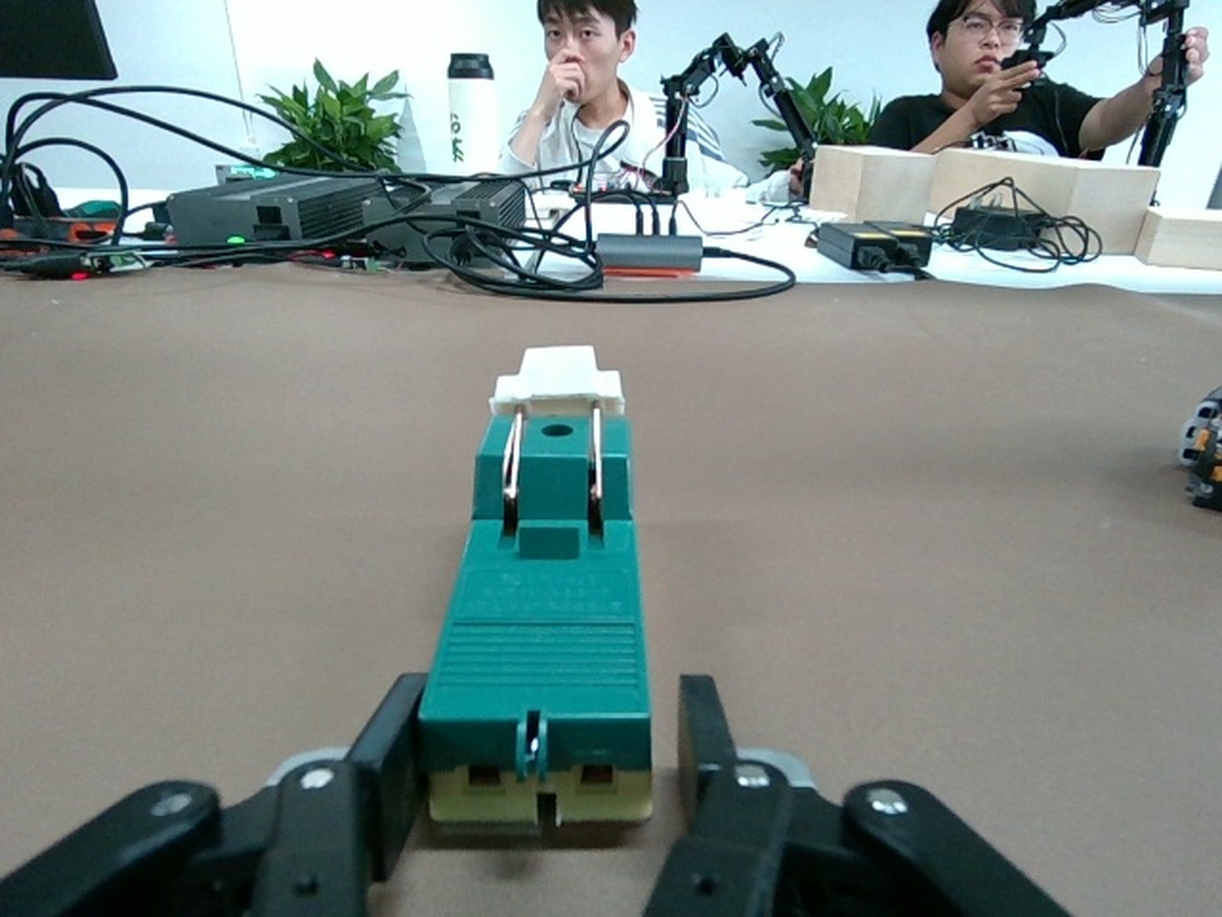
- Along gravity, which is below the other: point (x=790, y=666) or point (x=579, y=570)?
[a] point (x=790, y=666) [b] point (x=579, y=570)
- [a]
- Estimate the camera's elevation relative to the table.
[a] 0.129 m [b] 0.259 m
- [a]
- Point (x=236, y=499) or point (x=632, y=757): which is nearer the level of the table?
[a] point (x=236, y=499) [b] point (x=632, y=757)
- [a]
